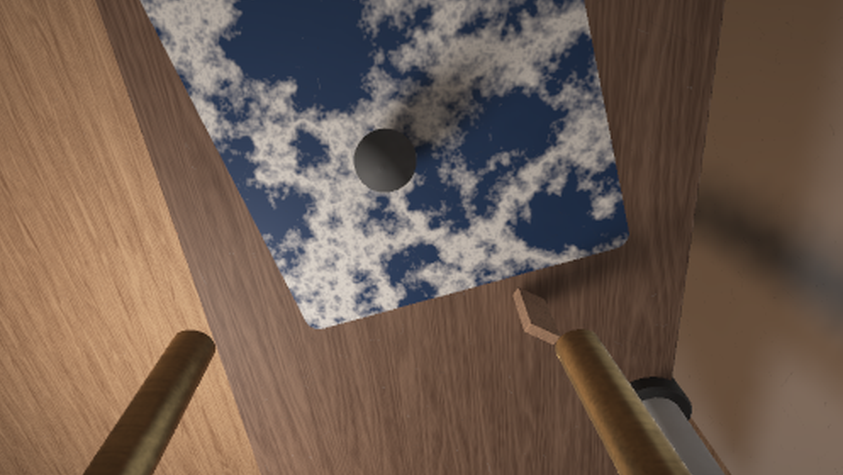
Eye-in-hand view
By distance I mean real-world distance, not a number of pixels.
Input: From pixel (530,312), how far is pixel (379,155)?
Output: 244 mm
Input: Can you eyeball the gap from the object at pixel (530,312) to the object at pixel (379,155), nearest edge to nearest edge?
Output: 196 mm
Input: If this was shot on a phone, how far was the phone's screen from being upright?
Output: 67°
